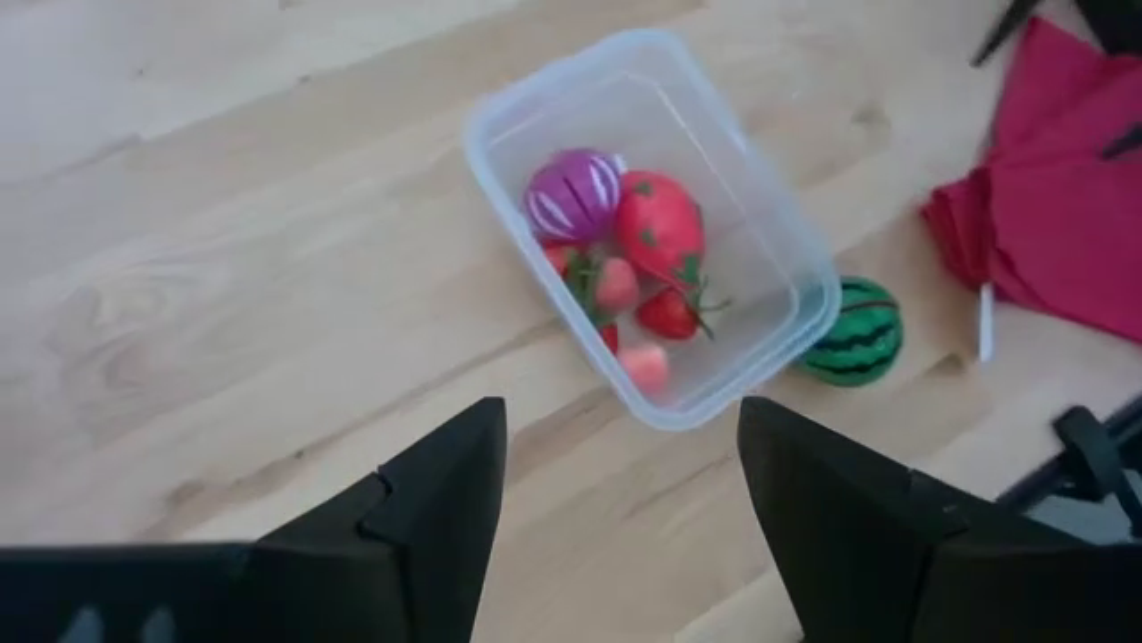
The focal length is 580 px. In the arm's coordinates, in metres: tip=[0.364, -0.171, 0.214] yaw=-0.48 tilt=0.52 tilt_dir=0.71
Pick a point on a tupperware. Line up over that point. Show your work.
Tupperware: at (782, 242)
Where the gripper would land: (513, 413)
Gap right in the picture ~ 0.124 m
Gap up in the picture ~ 0.084 m
Picture right, in the arm's axes = (cos(yaw), sin(yaw)) = (cos(-0.48), sin(-0.48)) = (0.887, -0.462)
Picture up, in the arm's axes = (-sin(yaw), cos(yaw)) = (0.462, 0.887)
Move = gap right * picture right + gap up * picture up = 0.124 * (0.887, -0.462) + 0.084 * (0.462, 0.887) = (0.149, 0.017) m
Goal = tip + move = (0.364, -0.171) + (0.149, 0.017) = (0.513, -0.154) m
Distance to move = sqrt(0.149**2 + 0.017**2) = 0.150 m
Lined up to begin with (within 0.02 m)? 0.150 >= 0.02, so no
